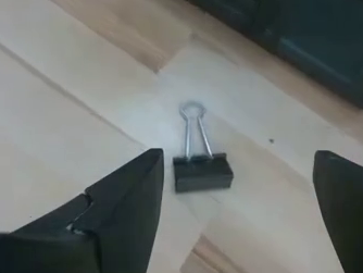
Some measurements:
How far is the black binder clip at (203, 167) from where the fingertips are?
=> Roughly 4.0 inches.
